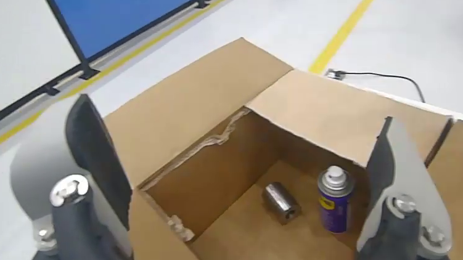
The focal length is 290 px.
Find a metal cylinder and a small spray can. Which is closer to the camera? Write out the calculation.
Metal cylinder: pixel (280, 203), depth ≈ 43.3 cm
Small spray can: pixel (335, 203), depth ≈ 35.9 cm
Depths: 35.9 < 43.3
Closer to the camera: small spray can
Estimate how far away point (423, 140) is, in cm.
32.2
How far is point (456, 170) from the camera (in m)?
0.285
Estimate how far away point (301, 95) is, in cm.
42.9
